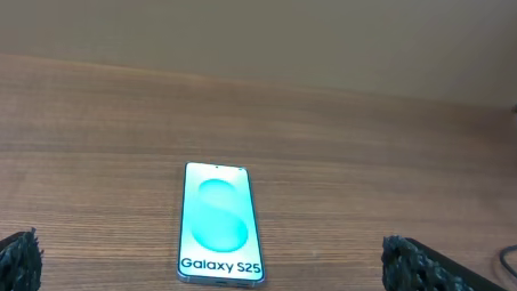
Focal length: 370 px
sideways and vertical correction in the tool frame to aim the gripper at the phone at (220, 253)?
0.1 centimeters to the right; 16.0 centimeters down
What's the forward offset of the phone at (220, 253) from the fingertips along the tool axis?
approximately 15.8 centimeters
